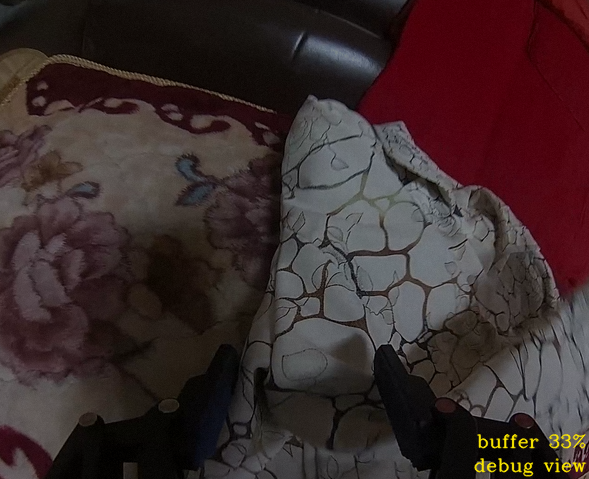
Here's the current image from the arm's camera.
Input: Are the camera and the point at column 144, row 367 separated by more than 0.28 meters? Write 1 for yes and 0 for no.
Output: 0
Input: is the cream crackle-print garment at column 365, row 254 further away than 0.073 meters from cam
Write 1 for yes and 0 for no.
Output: 1
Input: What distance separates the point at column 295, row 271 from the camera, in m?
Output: 0.146
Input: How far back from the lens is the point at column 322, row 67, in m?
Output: 0.293
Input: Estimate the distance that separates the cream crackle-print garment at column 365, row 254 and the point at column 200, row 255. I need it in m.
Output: 0.122
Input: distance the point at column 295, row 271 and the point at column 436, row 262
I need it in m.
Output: 0.119
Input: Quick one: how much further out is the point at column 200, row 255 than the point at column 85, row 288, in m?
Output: 0.049
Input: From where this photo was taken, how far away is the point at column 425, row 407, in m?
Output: 0.067
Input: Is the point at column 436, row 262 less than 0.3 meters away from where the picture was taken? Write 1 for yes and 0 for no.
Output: 1
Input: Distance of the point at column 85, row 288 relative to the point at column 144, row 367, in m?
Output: 0.072
